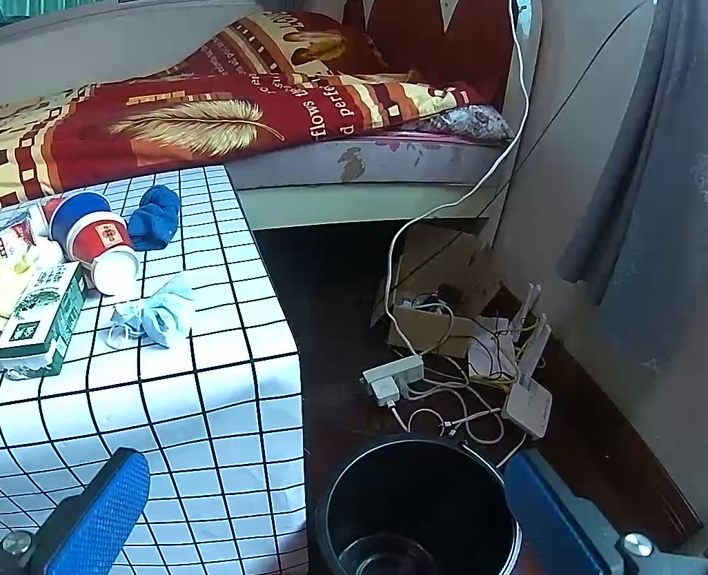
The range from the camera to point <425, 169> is 97.2 centimetres.
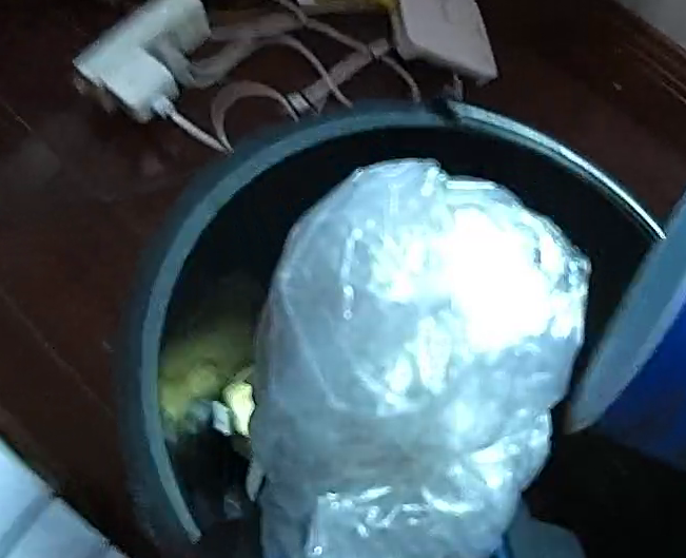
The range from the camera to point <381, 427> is 7.7 centimetres.
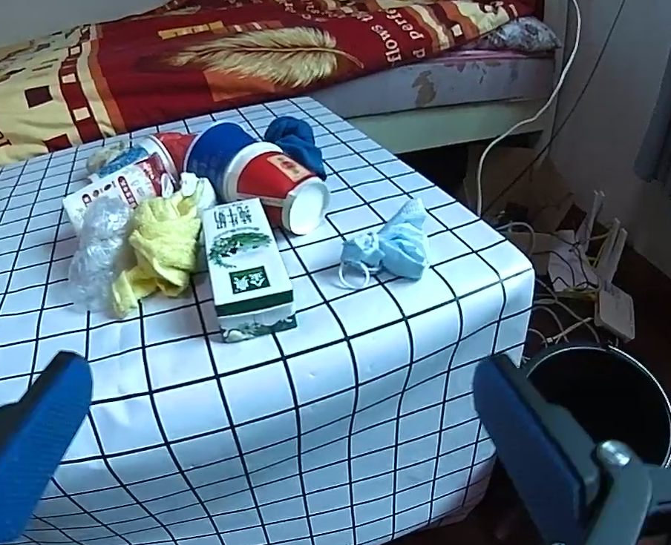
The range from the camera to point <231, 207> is 37.8 centimetres.
